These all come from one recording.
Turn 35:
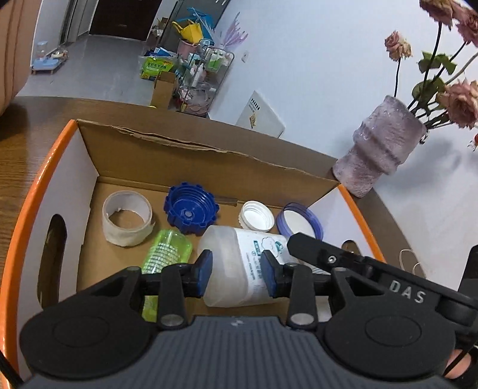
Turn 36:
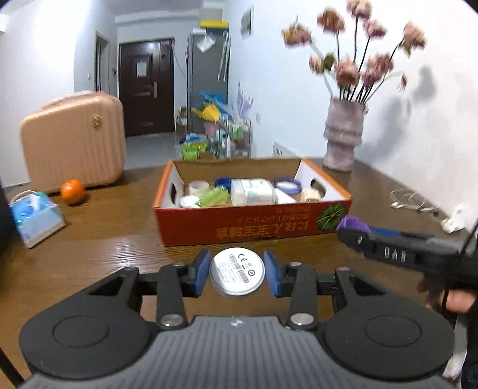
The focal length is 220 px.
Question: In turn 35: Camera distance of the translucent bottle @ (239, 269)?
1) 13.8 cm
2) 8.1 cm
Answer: 1) 13.8 cm

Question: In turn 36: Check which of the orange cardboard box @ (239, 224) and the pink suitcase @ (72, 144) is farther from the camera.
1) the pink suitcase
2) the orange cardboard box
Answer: 1) the pink suitcase

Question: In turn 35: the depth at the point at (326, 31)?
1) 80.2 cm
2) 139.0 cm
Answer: 1) 80.2 cm

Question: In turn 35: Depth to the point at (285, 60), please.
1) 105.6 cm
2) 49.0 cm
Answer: 1) 105.6 cm

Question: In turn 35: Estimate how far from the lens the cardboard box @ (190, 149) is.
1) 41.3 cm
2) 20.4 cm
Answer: 2) 20.4 cm

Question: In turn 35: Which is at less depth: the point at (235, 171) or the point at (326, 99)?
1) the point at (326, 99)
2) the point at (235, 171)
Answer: 2) the point at (235, 171)

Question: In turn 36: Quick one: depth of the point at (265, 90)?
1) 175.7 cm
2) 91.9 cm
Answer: 1) 175.7 cm

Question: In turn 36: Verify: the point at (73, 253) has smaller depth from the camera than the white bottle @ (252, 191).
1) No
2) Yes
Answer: 2) Yes

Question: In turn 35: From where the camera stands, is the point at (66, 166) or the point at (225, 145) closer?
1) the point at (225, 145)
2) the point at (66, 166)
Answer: 2) the point at (66, 166)

